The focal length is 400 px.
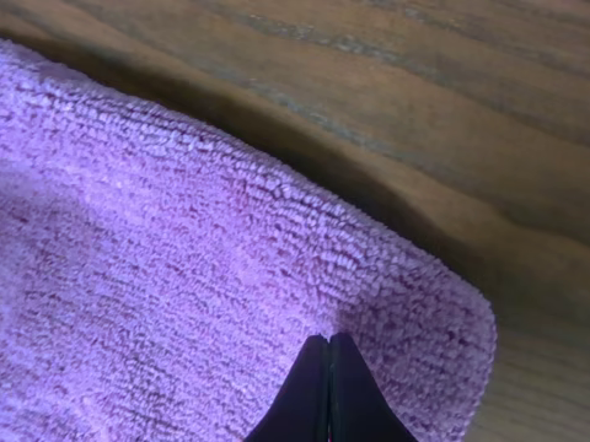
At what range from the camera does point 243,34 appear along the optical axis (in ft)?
0.414

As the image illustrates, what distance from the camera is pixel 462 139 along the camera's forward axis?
0.111m

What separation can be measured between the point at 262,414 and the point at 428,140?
3.89 inches

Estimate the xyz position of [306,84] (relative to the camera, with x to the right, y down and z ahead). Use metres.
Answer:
(0.004, -0.042, 0.122)

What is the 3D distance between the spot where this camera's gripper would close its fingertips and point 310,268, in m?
0.028

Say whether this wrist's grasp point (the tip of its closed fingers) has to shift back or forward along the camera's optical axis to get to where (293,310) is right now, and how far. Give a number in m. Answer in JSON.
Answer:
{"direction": "forward", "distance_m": 0.023}

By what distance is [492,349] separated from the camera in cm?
10.4

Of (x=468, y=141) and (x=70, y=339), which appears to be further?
(x=70, y=339)

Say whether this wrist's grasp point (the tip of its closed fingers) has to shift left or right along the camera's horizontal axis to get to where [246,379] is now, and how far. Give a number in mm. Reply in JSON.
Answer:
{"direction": "left", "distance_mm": 22}

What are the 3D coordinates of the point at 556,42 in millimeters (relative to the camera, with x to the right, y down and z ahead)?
(72, -49, 103)

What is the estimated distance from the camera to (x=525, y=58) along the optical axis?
0.346 feet

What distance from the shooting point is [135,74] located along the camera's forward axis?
5.40 inches

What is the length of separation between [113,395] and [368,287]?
0.316 ft

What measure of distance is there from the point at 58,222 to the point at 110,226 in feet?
0.070

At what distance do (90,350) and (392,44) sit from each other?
0.462ft

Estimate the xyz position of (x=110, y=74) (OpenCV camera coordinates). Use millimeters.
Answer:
(-63, -50, 140)

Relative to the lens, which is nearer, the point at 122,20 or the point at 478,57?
the point at 478,57

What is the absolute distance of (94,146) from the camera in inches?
4.96

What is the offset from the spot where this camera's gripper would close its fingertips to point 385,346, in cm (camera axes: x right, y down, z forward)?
(1.8, 0.0, 1.4)

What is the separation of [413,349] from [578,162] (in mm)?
68

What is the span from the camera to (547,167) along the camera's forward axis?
10.5 centimetres

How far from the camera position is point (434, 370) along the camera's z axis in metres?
0.106

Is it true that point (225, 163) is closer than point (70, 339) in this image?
Yes

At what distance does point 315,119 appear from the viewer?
0.122m

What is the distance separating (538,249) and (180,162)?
0.347 feet
